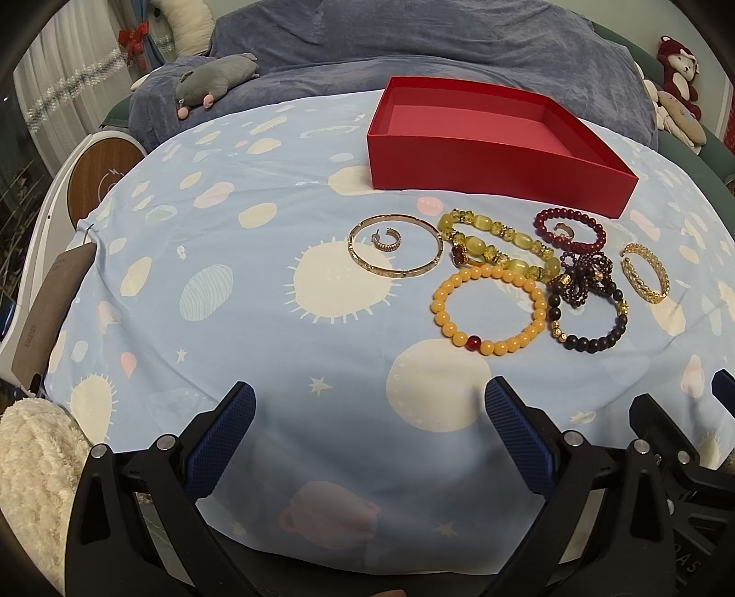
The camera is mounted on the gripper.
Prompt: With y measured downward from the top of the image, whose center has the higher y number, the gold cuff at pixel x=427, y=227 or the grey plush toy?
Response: the gold cuff

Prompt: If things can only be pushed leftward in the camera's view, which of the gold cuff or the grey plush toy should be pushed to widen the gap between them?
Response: the grey plush toy

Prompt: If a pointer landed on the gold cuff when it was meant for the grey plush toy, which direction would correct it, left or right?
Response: left

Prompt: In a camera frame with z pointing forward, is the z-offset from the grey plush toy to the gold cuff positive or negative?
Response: negative

